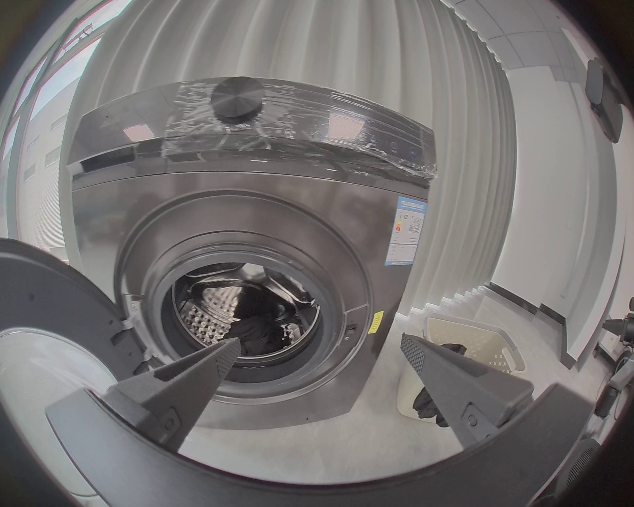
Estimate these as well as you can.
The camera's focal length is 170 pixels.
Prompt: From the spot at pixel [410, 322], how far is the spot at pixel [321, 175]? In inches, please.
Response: 46.1 inches

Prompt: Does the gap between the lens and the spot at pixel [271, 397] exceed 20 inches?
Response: No

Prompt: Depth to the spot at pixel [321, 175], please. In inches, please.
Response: 7.6 inches

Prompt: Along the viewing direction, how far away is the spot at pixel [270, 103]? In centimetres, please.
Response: 14.9 centimetres

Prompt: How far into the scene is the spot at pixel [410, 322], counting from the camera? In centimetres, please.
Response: 101.4 centimetres

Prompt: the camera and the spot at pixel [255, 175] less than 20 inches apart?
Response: Yes

